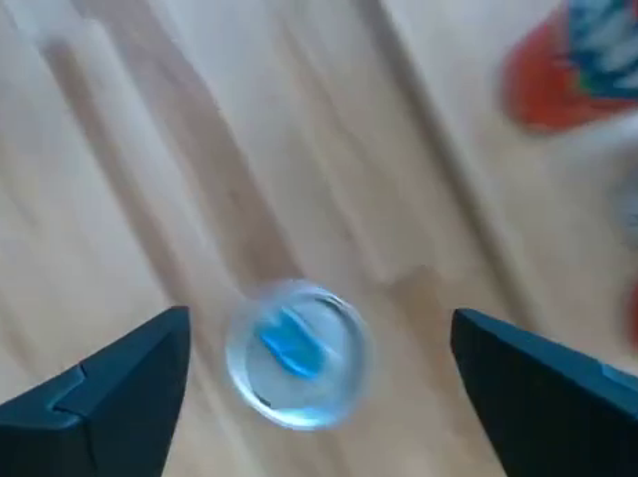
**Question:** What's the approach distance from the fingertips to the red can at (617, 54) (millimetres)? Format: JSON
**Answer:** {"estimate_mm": 124}

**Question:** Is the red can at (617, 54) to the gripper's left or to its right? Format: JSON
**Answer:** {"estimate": "right"}

